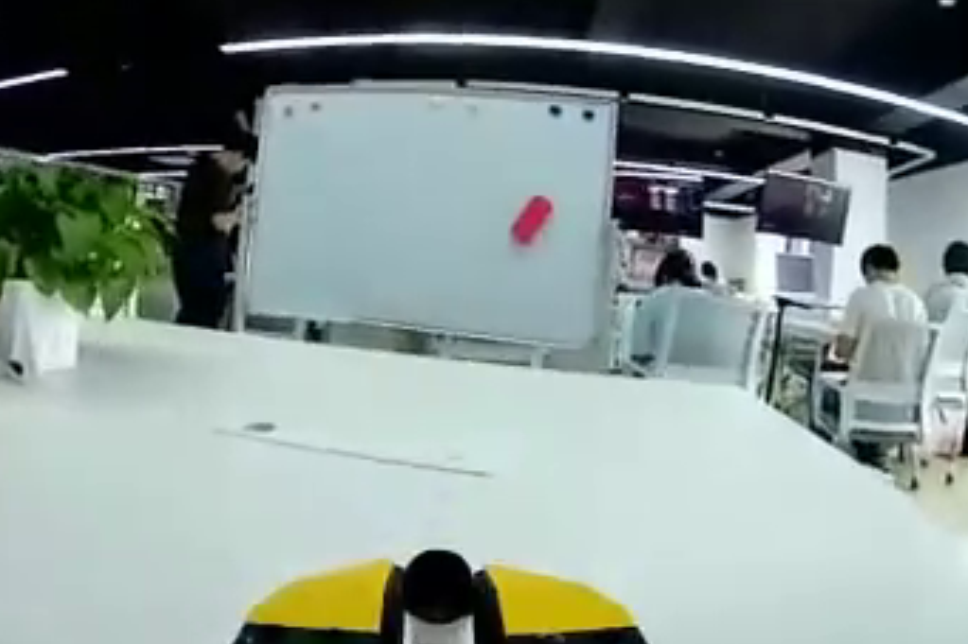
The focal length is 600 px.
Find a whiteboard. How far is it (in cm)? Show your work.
Location: (393, 188)
Edge pixels: (420, 329), (446, 89)
Size in the image = √((446 - 420)² + (329 - 89)²) = 241 px
Physical size ≈ 59.5 cm
Distance = focal length · physical size / size in the image = 600 · 59.5 / 241 = 148.1 cm
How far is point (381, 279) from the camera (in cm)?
147.3
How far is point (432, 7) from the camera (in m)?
3.617
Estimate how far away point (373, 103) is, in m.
1.455
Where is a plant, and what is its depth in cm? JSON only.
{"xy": [72, 231], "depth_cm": 67.9}
